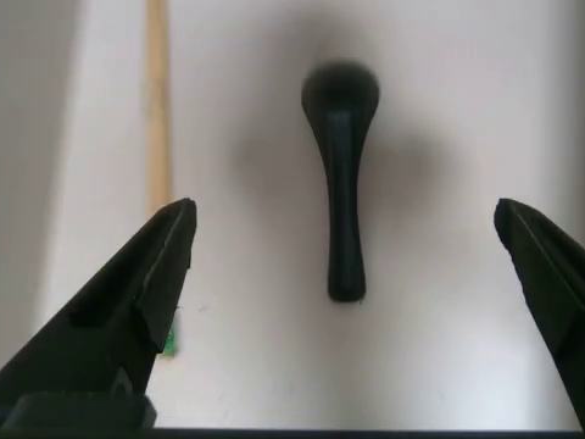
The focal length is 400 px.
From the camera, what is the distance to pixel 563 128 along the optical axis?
23.0 cm

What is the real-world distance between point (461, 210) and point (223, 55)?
0.180 metres

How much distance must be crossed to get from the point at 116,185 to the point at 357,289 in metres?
0.173

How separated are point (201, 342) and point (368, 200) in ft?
0.459

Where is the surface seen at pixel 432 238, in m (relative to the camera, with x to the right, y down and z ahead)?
(0.088, 0.012, 0.244)

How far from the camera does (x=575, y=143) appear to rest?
0.750ft

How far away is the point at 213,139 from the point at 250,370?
0.151 metres

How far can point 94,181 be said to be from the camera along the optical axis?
0.273 m

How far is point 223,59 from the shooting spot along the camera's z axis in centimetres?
25.9

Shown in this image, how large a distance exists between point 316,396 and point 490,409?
10.5cm

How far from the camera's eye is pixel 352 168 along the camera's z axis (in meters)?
0.242

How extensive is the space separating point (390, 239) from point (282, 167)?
0.084 m

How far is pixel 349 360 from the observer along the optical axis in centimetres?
24.5

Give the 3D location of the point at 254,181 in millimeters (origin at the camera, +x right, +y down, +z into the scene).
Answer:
(-25, -25, 265)

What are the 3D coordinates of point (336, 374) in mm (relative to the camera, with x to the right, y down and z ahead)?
(28, 96, 245)

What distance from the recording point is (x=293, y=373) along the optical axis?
24.9 cm

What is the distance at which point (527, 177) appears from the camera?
0.234 m

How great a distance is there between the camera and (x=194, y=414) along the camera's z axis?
25.4cm
